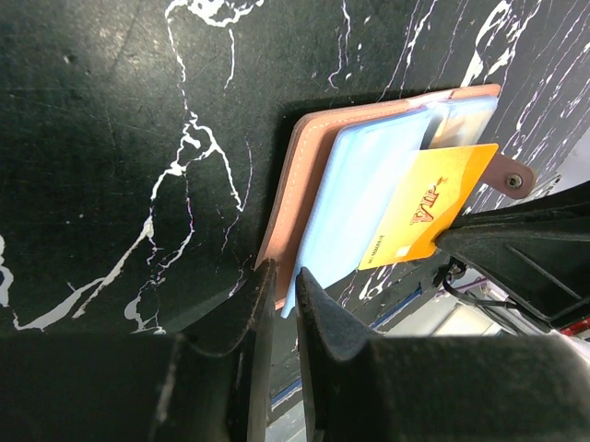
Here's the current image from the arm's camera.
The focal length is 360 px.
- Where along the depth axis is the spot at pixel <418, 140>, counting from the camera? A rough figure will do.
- 6 inches.
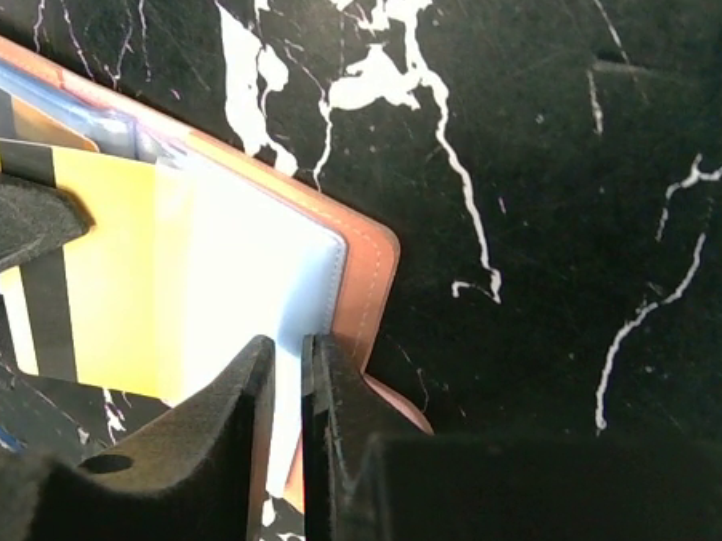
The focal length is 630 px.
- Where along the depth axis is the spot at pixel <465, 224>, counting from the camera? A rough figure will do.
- 5 inches.
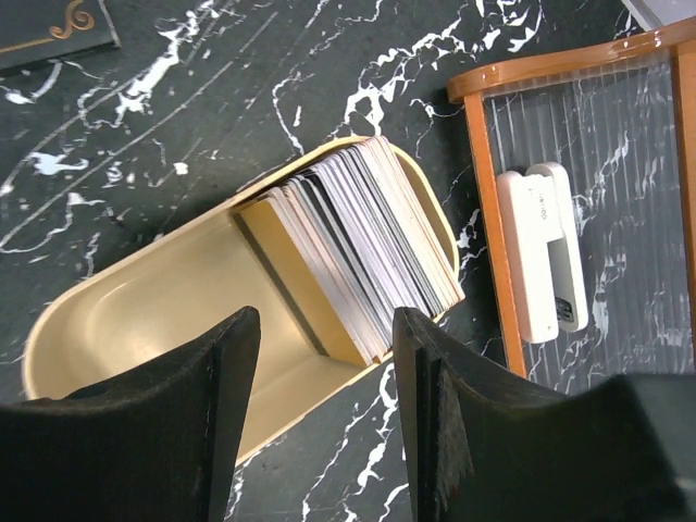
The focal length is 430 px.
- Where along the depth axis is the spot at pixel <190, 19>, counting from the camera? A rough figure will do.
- 8 inches.
